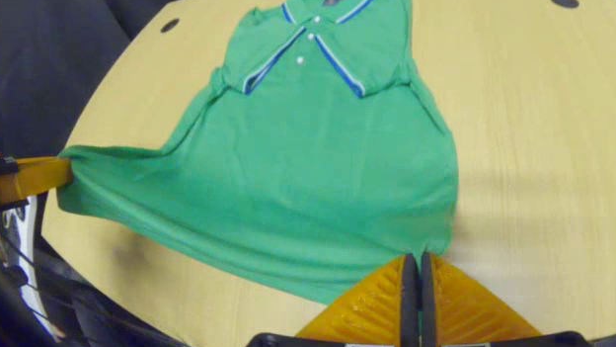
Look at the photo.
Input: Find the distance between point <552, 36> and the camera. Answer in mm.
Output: around 304 mm
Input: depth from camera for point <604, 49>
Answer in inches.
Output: around 10.3 in
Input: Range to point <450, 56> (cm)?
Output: around 34.6 cm
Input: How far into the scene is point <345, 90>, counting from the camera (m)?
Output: around 0.370 m
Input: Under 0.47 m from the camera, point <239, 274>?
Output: yep
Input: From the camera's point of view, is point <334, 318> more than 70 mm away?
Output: yep
